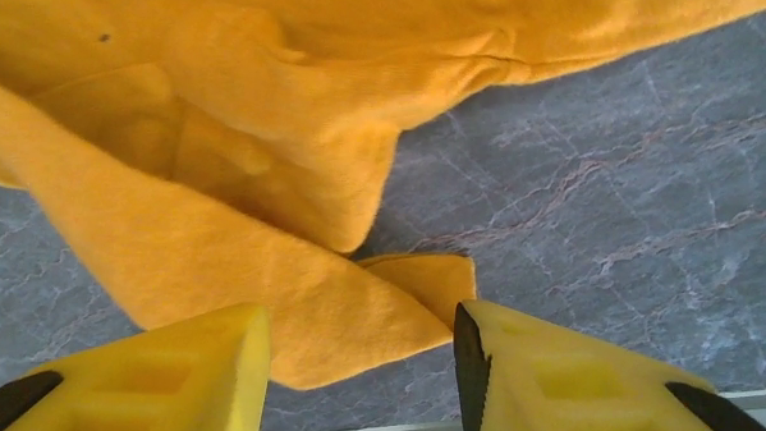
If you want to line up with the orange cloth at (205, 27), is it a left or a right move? left
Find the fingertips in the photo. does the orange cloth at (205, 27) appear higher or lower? higher
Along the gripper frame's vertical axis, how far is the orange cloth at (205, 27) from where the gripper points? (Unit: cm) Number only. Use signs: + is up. 4.8
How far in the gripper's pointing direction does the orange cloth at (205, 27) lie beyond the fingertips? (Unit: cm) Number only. 3.4
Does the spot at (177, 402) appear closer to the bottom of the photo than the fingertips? yes
